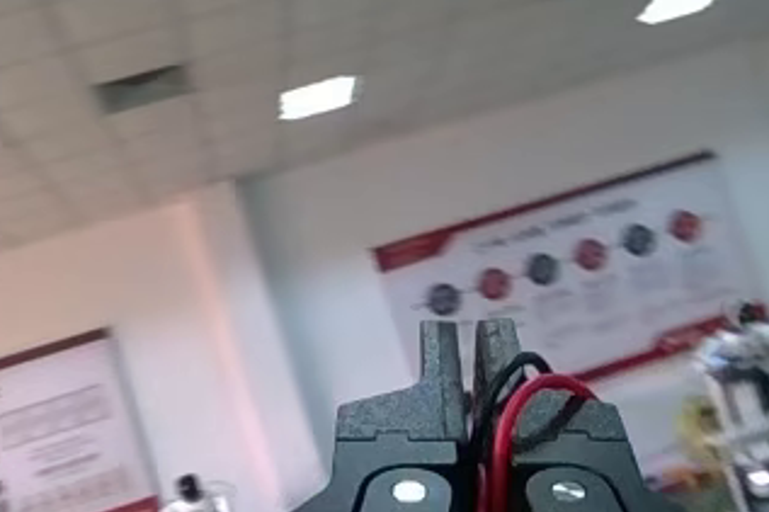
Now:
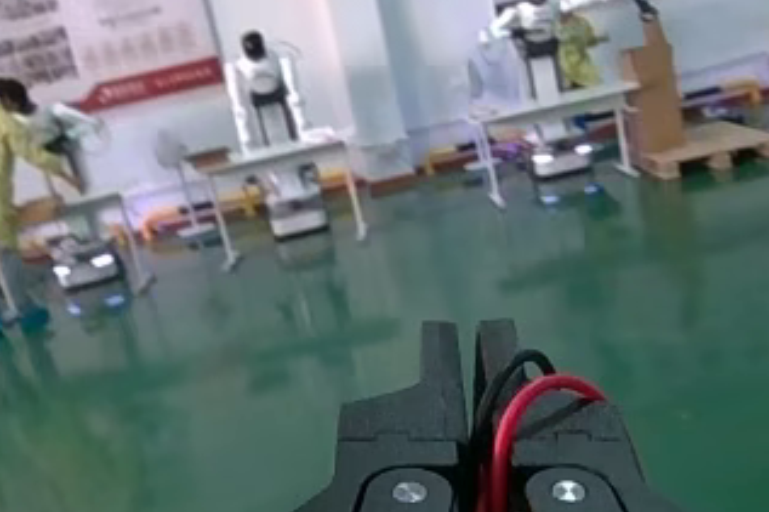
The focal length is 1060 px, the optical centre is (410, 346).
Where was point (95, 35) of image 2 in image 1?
[32, 486]
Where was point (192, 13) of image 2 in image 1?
[129, 457]
